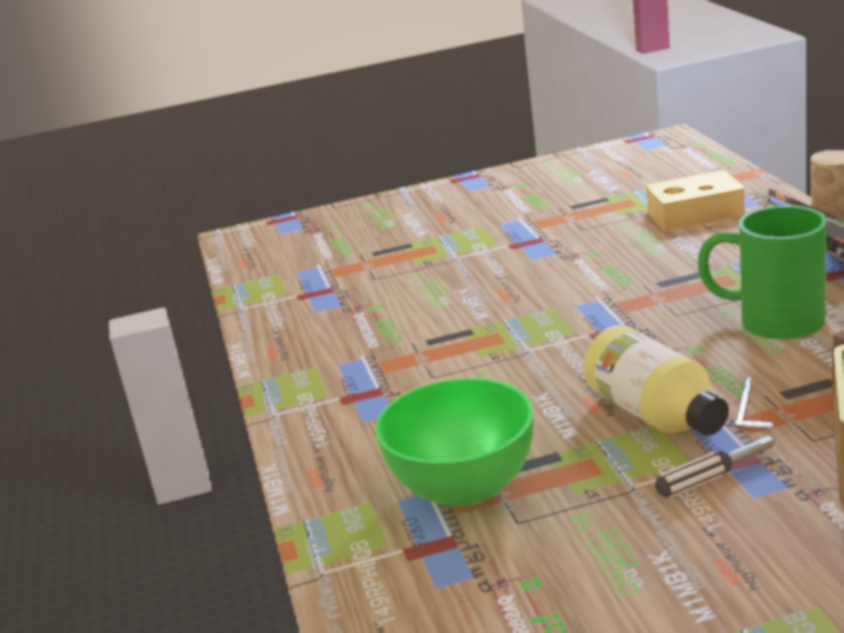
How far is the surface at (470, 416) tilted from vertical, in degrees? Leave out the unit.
24
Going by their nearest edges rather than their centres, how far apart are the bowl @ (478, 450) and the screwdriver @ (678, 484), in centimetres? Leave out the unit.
8.9
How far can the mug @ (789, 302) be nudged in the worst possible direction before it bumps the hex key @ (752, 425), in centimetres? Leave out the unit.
7.0
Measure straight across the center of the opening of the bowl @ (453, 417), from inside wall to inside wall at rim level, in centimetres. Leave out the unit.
10.6
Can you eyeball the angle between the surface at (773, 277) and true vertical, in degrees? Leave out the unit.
0
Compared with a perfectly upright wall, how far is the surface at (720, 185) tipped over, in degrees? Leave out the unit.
89
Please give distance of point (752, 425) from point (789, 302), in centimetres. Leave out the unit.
14.4
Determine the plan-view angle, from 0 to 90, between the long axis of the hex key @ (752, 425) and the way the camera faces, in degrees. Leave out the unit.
24
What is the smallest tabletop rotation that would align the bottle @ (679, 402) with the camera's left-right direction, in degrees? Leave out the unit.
60
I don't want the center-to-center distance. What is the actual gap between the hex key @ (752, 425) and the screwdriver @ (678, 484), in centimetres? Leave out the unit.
2.7
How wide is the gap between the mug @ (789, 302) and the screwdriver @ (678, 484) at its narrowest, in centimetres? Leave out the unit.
16.5
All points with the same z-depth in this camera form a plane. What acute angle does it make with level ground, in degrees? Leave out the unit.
64
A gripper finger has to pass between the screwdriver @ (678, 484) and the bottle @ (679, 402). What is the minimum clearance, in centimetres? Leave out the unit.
1.8
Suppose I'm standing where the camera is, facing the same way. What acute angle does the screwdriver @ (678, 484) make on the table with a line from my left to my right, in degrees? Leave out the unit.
25
